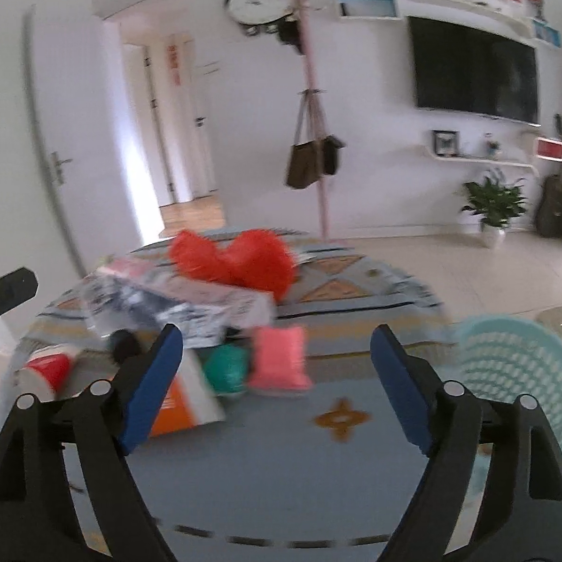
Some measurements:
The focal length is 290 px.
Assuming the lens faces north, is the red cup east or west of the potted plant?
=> west
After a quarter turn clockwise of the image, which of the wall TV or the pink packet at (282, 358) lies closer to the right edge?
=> the wall TV
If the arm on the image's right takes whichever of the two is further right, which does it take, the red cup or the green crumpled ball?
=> the green crumpled ball
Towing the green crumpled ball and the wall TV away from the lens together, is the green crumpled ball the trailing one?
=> yes
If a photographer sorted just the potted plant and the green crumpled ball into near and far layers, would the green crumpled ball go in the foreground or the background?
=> the foreground
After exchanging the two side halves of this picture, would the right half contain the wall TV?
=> no
